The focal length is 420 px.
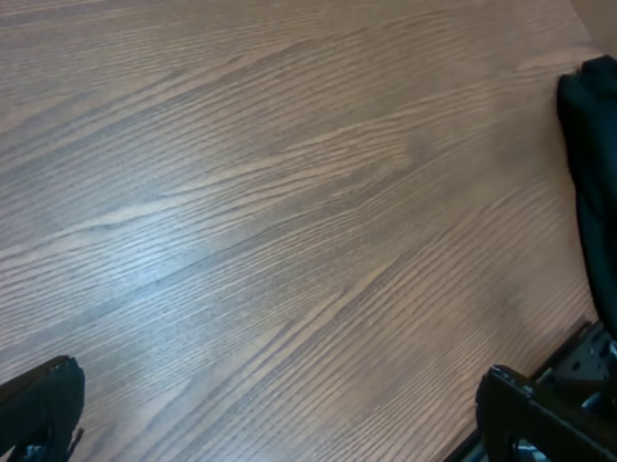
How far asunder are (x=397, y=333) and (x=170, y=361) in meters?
0.24

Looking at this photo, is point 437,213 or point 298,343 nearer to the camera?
point 298,343

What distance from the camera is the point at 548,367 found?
518mm

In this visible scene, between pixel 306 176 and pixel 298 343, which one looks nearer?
pixel 298 343

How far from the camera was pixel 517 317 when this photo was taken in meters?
0.54

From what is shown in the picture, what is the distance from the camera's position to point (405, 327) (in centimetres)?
46.3

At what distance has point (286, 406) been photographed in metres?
0.39

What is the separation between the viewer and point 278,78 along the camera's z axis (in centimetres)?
48.0

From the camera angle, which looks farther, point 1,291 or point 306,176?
point 306,176

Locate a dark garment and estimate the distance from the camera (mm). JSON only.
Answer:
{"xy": [615, 193], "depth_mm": 636}

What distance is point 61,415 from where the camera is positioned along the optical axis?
84 millimetres

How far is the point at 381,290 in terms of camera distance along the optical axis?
0.46 metres

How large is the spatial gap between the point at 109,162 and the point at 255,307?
19.1 centimetres

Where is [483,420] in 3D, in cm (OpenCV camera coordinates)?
(3.9, 4.3, 9.6)

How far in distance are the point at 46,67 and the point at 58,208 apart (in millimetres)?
139

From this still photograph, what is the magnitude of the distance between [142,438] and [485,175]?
51.6 cm

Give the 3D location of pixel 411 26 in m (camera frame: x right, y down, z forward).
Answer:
(0.147, -0.293, 0.603)

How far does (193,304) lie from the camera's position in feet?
1.23
